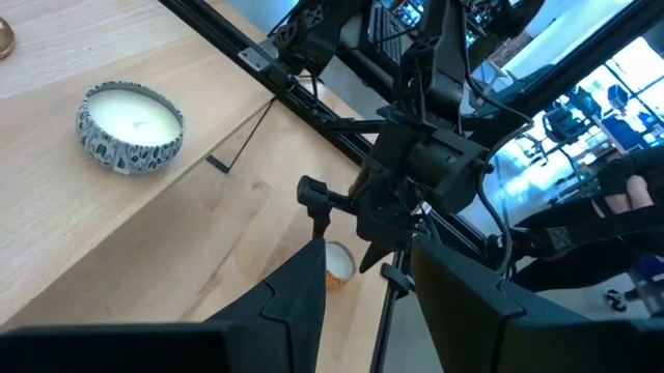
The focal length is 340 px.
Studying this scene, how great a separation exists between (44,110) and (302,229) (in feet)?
1.092

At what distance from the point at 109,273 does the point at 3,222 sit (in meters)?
0.163

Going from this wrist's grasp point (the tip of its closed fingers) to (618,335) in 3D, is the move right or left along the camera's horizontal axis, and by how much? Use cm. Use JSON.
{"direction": "right", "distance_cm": 2.1}

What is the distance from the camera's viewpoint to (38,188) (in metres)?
0.192

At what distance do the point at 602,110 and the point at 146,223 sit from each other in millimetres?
4894

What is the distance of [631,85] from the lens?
372.0 centimetres

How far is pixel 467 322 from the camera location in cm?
7.0

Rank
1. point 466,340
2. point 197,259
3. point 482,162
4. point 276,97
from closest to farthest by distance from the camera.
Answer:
point 466,340
point 482,162
point 197,259
point 276,97

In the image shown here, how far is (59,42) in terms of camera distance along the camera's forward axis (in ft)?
0.848

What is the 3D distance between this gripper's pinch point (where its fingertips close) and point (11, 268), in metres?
0.180

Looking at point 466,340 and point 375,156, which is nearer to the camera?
point 466,340

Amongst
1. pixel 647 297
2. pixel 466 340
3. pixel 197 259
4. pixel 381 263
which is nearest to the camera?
pixel 466 340

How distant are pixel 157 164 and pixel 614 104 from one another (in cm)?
494.1

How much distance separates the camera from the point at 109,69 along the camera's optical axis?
0.890ft

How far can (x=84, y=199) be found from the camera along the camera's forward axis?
7.98 inches

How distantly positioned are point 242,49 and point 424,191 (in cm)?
49.7

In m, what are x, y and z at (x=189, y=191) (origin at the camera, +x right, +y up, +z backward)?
(-0.183, -0.002, -0.421)

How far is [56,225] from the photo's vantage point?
186 millimetres

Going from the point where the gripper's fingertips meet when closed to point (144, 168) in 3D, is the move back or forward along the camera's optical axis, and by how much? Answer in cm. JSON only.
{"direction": "forward", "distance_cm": 11.2}

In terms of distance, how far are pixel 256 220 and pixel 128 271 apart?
167 mm

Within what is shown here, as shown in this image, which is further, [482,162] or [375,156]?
[375,156]

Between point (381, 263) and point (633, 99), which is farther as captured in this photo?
point (633, 99)

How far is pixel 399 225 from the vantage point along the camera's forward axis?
0.357 meters

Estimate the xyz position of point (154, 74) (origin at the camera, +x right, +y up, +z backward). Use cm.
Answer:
(-16.1, 10.3, -29.7)

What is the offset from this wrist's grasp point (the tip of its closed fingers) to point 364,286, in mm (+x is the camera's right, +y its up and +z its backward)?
(35, -126, -395)

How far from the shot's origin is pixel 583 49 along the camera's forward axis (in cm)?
46.8

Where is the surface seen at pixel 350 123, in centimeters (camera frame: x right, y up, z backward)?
(3.0, 13.1, -66.5)
